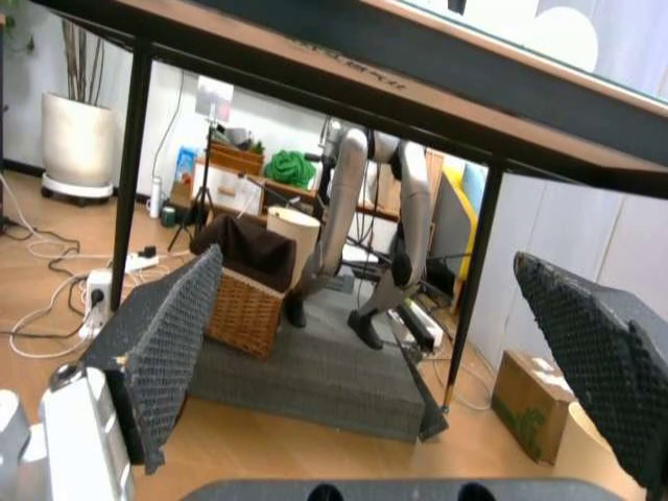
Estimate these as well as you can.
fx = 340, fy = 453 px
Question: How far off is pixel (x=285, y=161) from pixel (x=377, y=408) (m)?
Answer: 1.62

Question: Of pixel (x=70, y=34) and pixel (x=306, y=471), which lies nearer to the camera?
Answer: pixel (x=306, y=471)

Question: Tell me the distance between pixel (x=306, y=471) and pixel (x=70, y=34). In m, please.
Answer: 2.44

